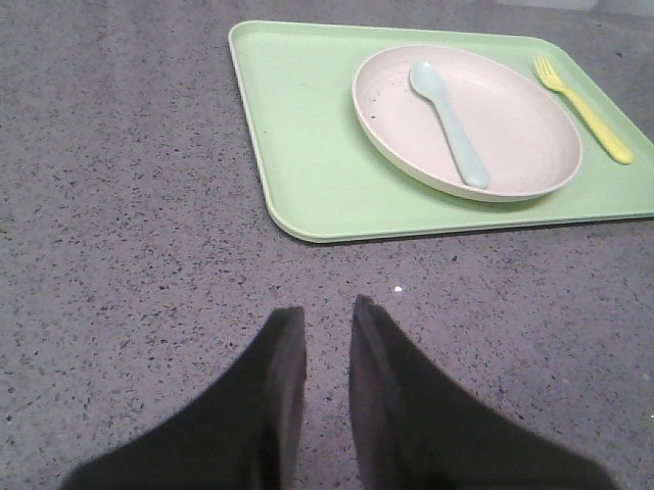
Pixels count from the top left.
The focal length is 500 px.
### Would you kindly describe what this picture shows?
A tray on a speckled grey surface holds a round plate with a spoon on it and a fork beside it, with two blurred dark gripper fingers in the foreground.

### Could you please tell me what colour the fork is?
Yellow

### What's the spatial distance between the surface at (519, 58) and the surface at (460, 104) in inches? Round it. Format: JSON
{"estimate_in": 6}

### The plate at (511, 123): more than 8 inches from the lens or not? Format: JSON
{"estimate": true}

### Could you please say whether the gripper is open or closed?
The gripper is open, with a gap between its two fingers.

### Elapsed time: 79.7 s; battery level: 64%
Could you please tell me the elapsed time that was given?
79.7 s

